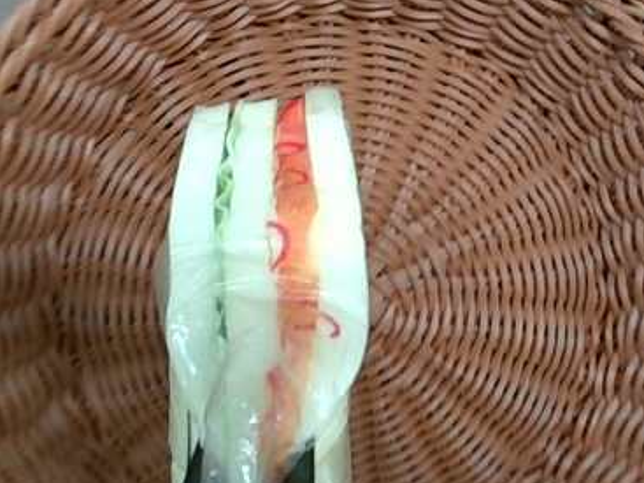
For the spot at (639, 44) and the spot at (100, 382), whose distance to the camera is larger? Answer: the spot at (100, 382)
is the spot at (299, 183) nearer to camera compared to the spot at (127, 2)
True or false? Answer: true
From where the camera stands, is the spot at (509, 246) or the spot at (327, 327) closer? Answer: the spot at (327, 327)
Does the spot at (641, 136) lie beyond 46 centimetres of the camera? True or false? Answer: false
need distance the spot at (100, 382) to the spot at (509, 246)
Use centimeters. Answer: approx. 17 centimetres
